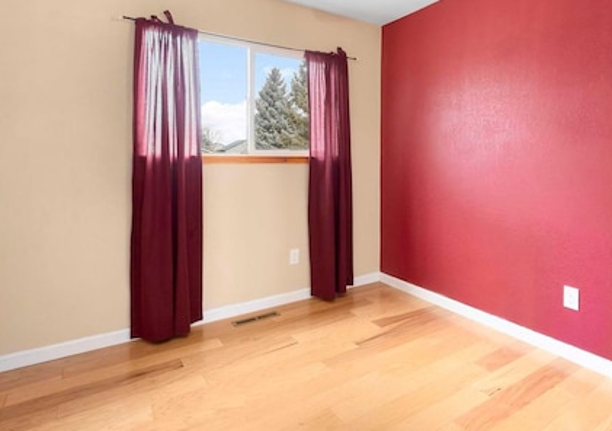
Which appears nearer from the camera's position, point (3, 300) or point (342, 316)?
point (3, 300)

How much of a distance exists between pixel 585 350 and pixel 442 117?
5.69 feet

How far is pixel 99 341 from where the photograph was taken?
249 cm

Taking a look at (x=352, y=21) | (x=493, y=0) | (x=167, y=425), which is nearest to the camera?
(x=167, y=425)

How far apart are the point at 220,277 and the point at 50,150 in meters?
1.27

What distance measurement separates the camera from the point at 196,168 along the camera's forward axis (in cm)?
253

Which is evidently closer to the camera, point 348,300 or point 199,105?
point 199,105

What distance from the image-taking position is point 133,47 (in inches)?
92.0

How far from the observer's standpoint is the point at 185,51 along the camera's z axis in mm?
2391

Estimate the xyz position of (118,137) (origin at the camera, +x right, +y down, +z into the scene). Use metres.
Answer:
(-1.12, -0.49, 2.39)

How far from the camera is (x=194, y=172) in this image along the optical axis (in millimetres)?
2524

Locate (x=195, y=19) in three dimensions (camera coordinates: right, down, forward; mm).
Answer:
(-724, -1318, 2468)

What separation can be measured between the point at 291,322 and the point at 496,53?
2310mm

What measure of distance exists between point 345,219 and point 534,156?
59.0 inches

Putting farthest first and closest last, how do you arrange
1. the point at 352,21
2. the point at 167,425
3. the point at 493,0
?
the point at 352,21 > the point at 493,0 > the point at 167,425

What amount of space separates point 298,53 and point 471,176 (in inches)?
64.5

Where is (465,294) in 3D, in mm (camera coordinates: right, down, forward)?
(1185, 574, 2655)

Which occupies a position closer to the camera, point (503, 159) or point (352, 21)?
point (503, 159)

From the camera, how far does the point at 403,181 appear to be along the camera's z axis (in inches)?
124

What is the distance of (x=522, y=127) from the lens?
2.13 meters

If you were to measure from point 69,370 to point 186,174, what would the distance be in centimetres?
122

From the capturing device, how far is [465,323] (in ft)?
8.39

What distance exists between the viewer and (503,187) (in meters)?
2.30
